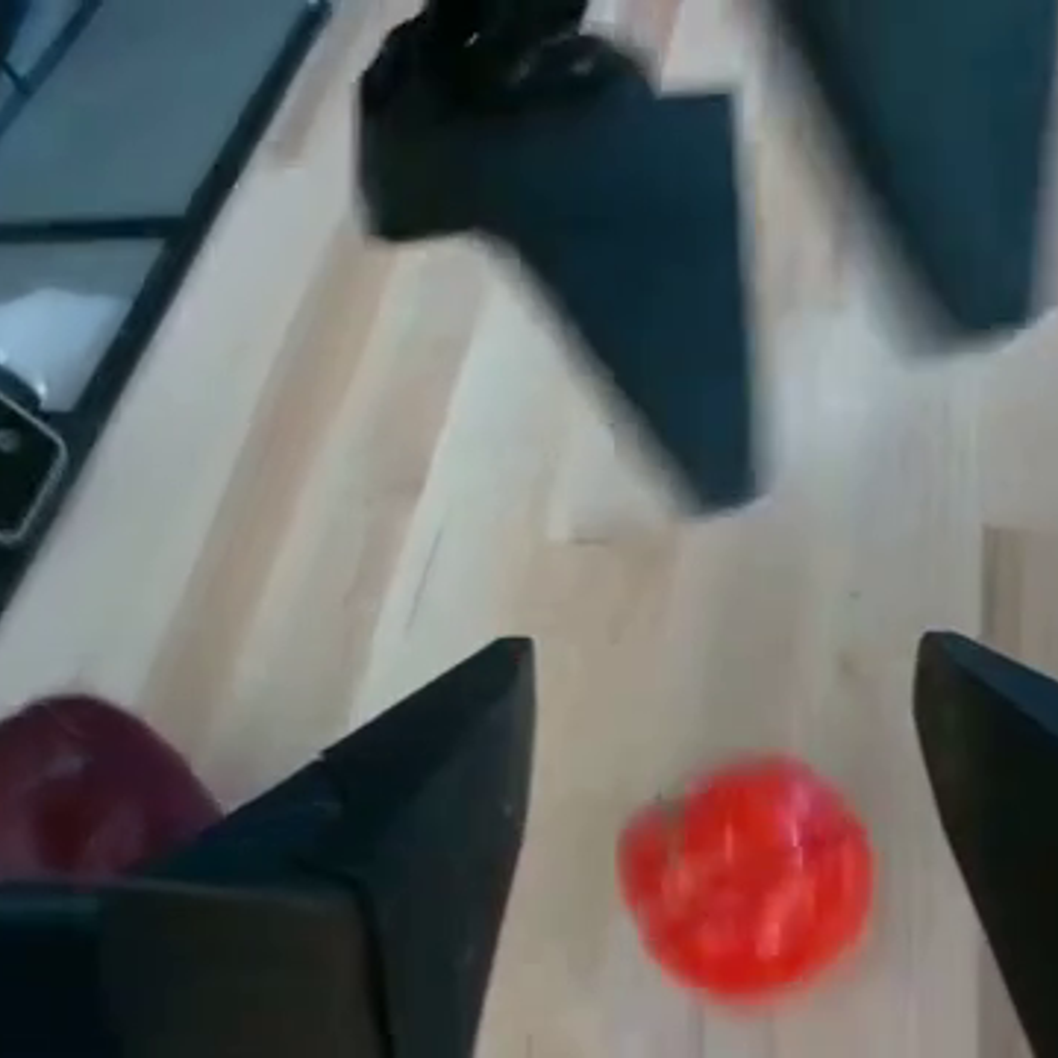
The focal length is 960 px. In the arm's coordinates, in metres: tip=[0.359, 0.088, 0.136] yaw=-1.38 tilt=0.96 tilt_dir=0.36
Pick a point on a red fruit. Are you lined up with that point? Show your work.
Red fruit: at (745, 877)
Where the gripper would land if it went straight down: (827, 883)
Gap right in the image ≈ -0.016 m
Gap up in the image ≈ 0.001 m
Image right, in the arm's axes = (cos(yaw), sin(yaw)) = (cos(-1.38), sin(-1.38)) = (0.190, -0.982)
Image up, in the arm's axes = (-sin(yaw), cos(yaw)) = (0.982, 0.190)
Move = gap right × image right + gap up × image up = -0.016 × (0.190, -0.982) + 0.001 × (0.982, 0.190) = (-0.002, 0.016) m
New position = tip + move = (0.359, 0.088) + (-0.002, 0.016) = (0.357, 0.104) m
Length of the move = √((-0.002)² + 0.016²) = 0.016 m
Lined up (within 0.02 m)? 0.016 < 0.02, so yes
